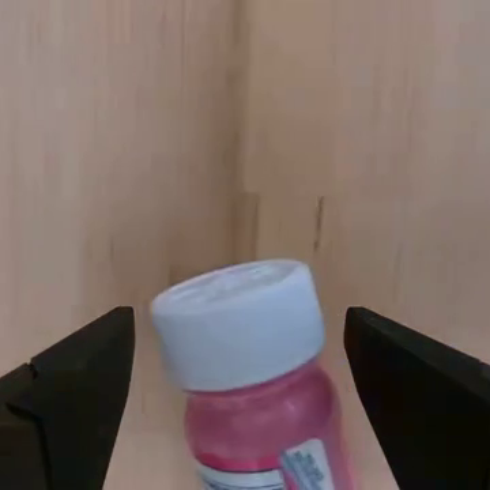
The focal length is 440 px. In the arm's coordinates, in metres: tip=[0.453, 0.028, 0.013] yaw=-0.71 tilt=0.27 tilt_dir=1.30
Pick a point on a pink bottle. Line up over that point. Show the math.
Pink bottle: at (256, 361)
Where the gripper would land: (246, 323)
Error right in the image ≈ 0.002 m
Error up in the image ≈ -0.002 m
Image right, in the arm's axes = (cos(yaw), sin(yaw)) = (cos(-0.71), sin(-0.71)) = (0.758, -0.652)
Image up, in the arm's axes = (-sin(yaw), cos(yaw)) = (0.652, 0.758)
Move = error right · image right + error up · image up = 0.002 · (0.758, -0.652) + (-0.002) · (0.652, 0.758) = (0.000, -0.003) m
Target = tip + move = (0.453, 0.028) + (0.000, -0.003) = (0.453, 0.025) m
Length of the move = √(0.000² + (-0.003)²) = 0.003 m
Lined up before moving (within 0.02 m)? 0.003 < 0.02, so yes
